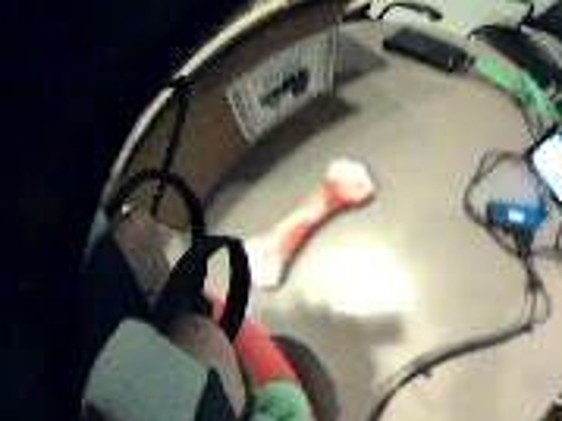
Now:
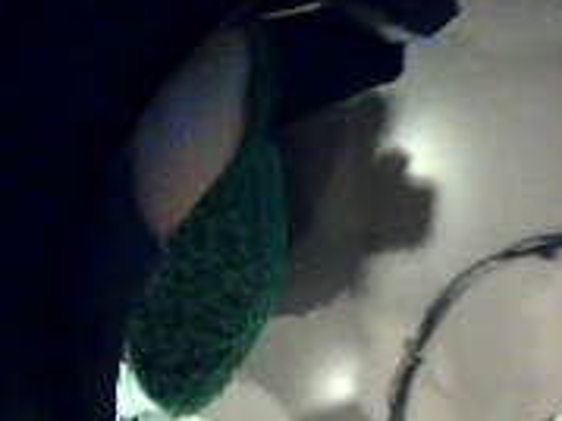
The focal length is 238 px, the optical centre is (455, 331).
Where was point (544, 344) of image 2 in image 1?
out of view
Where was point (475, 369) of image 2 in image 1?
out of view
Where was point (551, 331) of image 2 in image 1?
out of view
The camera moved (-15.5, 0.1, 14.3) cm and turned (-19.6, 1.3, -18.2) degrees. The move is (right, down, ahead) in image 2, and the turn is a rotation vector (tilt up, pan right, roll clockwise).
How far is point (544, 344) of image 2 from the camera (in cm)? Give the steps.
Same point in image 1: out of view, so can't triangulate
Depth by eye ≈ 20.8 cm
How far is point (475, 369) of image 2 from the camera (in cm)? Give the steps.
Same point in image 1: out of view, so can't triangulate
Depth by eye ≈ 19.9 cm
